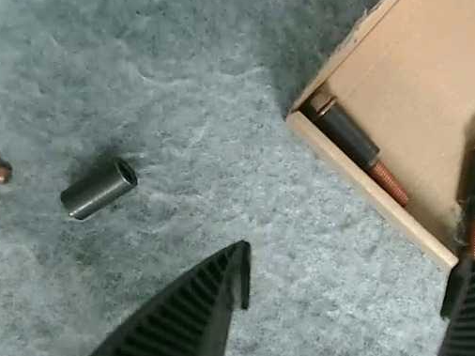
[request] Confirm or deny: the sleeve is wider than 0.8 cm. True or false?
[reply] True
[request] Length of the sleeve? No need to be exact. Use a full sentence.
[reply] Measured along its longest side, the sleeve is about 4 cm.
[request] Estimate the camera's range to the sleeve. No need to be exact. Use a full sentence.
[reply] The camera is separated from the sleeve by 21 cm.
